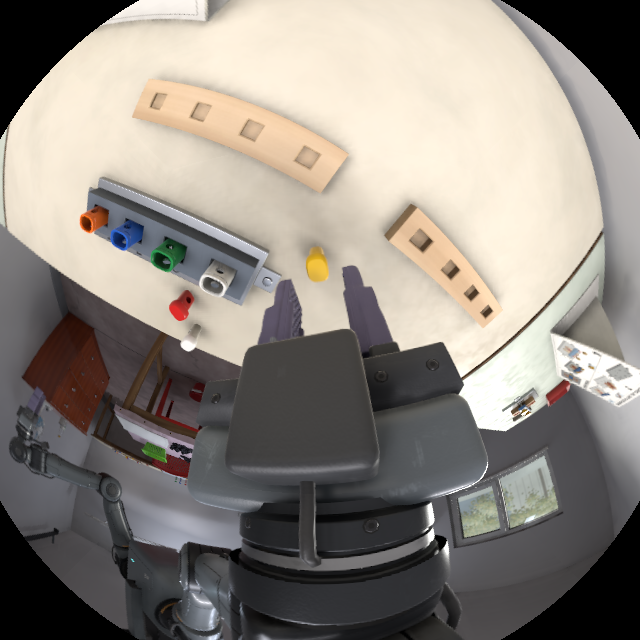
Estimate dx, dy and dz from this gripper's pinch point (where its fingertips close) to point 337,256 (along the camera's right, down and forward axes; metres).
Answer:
(0.016, -0.038, 0.047)

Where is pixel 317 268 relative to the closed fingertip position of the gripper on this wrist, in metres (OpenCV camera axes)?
(-0.002, -0.019, 0.019)

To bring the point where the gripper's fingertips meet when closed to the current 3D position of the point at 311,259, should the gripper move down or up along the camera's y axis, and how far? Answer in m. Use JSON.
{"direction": "up", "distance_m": 0.026}

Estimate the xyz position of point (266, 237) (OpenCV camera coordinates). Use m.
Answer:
(-0.049, -0.075, 0.189)

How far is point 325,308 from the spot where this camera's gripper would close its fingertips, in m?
0.09

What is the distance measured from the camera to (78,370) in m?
1.10

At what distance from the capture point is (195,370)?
64.34 inches

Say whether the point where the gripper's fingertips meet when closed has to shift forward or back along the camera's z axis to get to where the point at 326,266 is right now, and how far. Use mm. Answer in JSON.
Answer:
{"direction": "forward", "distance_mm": 19}

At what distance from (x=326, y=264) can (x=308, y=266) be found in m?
0.01

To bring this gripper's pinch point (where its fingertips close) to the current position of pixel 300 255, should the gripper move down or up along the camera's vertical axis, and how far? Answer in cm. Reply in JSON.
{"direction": "up", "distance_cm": 3.9}

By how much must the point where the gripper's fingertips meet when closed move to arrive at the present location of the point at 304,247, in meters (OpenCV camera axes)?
(-0.015, -0.045, 0.040)

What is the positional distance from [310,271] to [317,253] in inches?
0.63

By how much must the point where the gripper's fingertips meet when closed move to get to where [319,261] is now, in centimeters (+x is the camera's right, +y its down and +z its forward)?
(-0.1, -2.4, 1.5)

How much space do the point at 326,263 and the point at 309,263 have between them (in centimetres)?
1.4

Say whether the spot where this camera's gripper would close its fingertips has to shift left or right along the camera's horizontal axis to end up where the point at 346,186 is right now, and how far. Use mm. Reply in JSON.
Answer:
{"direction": "right", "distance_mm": 22}

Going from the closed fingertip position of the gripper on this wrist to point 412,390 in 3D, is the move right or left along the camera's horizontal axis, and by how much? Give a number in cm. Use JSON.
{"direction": "right", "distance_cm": 2.8}

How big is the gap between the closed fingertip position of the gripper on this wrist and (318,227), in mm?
66

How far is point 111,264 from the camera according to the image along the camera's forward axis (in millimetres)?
187

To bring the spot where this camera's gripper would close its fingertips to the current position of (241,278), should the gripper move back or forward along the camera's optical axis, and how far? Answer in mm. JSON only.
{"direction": "forward", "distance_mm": 30}

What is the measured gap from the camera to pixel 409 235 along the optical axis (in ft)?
0.57
